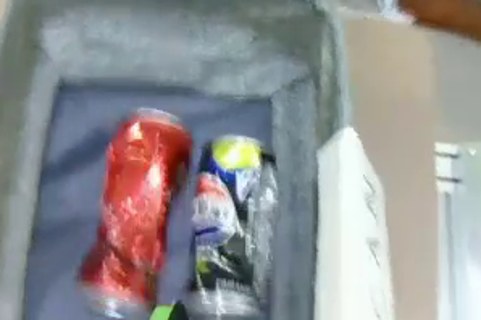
Operator: How far does the red can located at (136, 210) sit from the black can located at (233, 228)? Report lengths in meters.
Robot: Roughly 0.062 metres.
Operator: What's the distance to the black can located at (233, 228) from the camera position? Report lengths in meters.
Robot: Roughly 0.365 metres.
Operator: How far should the jaws open to grab the red can located at (136, 210)? Report lengths in meters.
Robot: Roughly 0.044 metres.
